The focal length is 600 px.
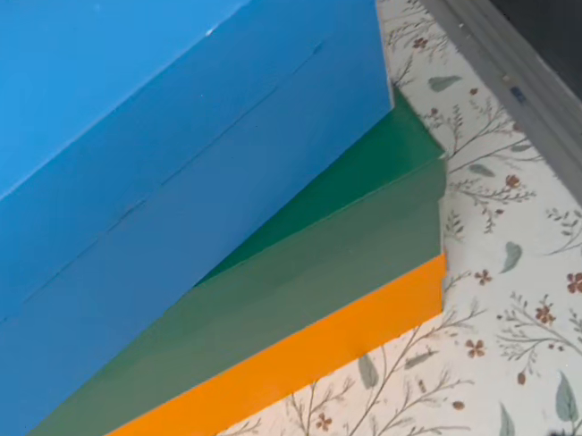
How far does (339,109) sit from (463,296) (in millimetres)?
286

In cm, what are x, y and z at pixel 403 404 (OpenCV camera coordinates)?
(8.5, 13.0, 49.3)

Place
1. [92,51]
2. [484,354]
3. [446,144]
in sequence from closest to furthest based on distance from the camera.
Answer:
[92,51], [484,354], [446,144]

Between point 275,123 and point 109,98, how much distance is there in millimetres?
79

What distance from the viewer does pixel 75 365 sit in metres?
0.279

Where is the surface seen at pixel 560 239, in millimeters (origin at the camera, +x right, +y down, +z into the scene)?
(221, 13, 521)

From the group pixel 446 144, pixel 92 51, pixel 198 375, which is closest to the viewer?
pixel 92 51

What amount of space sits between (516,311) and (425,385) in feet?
0.300

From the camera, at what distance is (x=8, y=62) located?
0.216 meters

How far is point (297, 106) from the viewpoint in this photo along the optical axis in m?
0.255

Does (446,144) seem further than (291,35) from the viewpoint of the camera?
Yes

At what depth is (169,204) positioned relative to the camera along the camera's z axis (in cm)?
24.2

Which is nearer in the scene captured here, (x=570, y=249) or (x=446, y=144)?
(x=570, y=249)

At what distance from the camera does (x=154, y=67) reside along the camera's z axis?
0.197 metres

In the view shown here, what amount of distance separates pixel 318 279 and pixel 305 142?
9.8 centimetres

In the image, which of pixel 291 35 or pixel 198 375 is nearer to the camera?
pixel 291 35

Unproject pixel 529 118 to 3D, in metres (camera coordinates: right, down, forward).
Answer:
(0.227, -0.092, 0.583)

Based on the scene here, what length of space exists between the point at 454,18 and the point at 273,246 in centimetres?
47.0

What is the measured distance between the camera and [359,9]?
0.238 meters

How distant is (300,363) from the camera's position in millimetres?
459

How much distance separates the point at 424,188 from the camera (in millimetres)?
317

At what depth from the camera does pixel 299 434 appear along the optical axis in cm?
50.2

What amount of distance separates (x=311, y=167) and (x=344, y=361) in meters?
0.248
